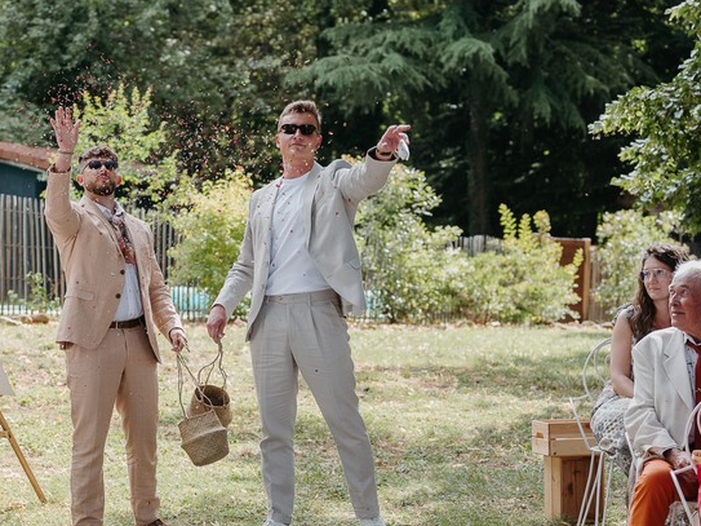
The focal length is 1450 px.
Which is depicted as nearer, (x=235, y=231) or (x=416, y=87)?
(x=235, y=231)

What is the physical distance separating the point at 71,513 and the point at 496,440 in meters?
4.30

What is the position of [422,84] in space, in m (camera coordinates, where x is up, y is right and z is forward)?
(3.20, 1.28, 26.56)

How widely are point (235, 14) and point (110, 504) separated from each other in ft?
77.6

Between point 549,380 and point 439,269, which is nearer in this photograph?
point 549,380

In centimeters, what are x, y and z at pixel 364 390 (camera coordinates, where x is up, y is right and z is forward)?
(-118, 13, 1345)

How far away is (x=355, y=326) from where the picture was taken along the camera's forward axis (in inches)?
750

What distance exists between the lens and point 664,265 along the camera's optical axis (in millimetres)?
6708

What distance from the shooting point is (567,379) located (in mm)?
14552

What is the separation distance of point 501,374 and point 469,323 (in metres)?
5.29

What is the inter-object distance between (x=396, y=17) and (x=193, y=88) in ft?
16.0

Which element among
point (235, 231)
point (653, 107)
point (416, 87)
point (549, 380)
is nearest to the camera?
point (653, 107)

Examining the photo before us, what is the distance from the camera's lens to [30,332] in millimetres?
15603

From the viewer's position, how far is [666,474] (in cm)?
575

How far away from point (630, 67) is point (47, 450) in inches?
761

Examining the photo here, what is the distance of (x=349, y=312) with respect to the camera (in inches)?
281

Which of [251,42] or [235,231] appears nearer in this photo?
[235,231]

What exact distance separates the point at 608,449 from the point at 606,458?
346 millimetres

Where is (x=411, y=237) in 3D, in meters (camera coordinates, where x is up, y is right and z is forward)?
(0.35, 0.81, 19.93)

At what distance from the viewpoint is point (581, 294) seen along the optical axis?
22304 millimetres

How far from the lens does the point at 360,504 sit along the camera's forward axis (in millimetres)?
7137

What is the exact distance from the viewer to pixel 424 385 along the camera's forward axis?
13864 mm

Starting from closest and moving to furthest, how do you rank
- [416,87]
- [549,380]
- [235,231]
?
1. [549,380]
2. [235,231]
3. [416,87]
